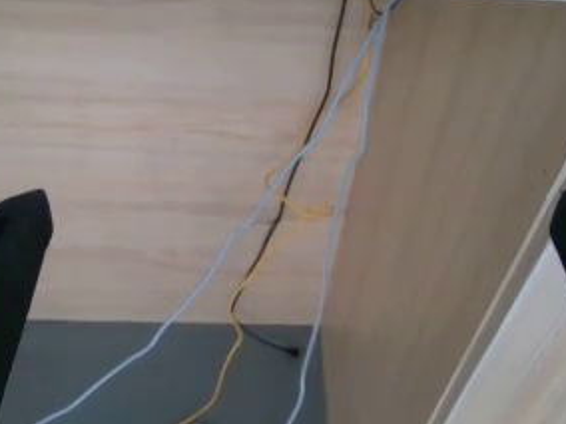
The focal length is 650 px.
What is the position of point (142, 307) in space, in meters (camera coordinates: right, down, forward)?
(-0.263, 0.183, 1.249)

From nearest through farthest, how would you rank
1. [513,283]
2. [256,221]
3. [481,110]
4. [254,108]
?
[513,283]
[481,110]
[254,108]
[256,221]

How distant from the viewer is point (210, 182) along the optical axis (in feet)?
3.395

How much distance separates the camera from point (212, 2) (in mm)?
836

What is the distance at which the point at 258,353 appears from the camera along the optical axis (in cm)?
124.1

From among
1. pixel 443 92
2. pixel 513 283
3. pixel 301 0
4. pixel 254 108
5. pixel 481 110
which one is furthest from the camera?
pixel 254 108

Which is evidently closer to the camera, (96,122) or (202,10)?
(202,10)

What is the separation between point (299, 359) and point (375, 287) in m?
0.428

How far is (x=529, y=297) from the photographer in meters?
0.468

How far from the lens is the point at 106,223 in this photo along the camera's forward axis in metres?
1.096

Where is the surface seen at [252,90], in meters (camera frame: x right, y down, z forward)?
(-0.041, -0.164, 0.921)

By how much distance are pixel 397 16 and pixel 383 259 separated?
29.2 centimetres

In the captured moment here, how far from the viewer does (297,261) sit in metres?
1.162

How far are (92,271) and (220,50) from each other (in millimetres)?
505

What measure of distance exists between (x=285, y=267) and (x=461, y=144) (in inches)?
24.29

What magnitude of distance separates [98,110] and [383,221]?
1.398 feet

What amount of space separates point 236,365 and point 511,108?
85.0 cm

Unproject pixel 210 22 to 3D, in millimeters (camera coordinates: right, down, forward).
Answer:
(-91, -237, 852)

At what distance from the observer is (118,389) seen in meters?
1.179

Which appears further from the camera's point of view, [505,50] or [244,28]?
[244,28]

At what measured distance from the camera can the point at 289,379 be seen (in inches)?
47.87

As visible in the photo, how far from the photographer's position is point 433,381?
2.061 ft

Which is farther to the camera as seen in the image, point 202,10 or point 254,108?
point 254,108
